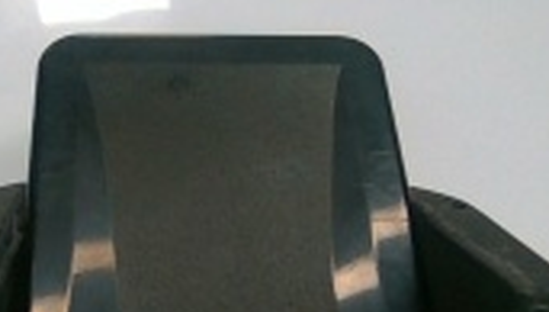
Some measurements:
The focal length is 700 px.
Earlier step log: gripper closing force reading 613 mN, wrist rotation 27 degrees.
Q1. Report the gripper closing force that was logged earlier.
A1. 613 mN

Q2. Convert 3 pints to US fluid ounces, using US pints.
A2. 48 US fluid ounces

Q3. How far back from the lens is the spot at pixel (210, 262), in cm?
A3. about 8.4 centimeters

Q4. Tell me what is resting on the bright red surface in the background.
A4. The background surface is pale grey-white, not bright red.

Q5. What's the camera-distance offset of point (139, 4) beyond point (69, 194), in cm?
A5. about 13.1 centimeters

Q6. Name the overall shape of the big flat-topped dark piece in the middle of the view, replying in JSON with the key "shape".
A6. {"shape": "rounded rectangle"}

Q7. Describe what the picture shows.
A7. A dark piece with rounded corners, a grey-brown central panel and shiny sides is seen close up against a pale surface, with dark rough-looking parts on either side.

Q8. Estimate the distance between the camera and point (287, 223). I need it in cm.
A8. about 8.9 centimeters

